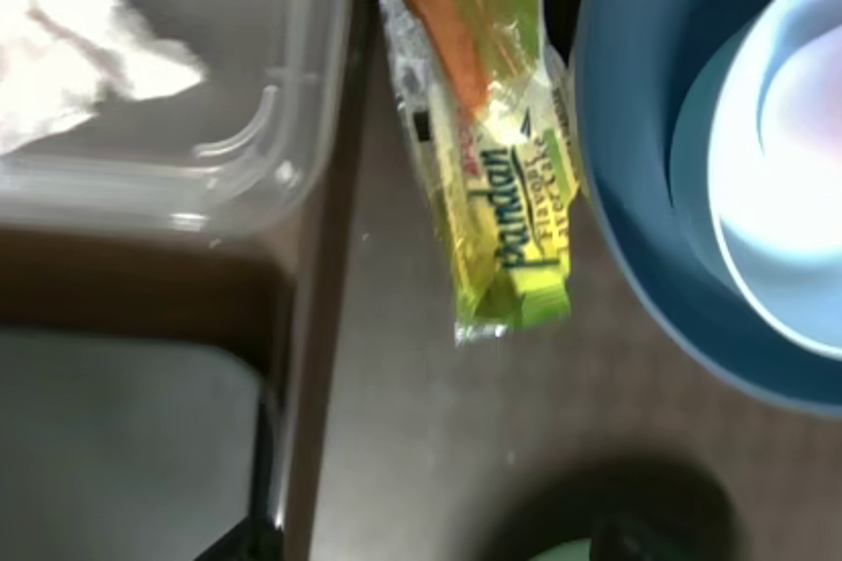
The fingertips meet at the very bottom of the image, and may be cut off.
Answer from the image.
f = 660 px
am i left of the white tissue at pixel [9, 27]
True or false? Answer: False.
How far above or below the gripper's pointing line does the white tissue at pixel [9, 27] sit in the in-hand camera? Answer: Up by 6.5 cm.
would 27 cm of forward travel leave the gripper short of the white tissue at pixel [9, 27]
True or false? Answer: False.
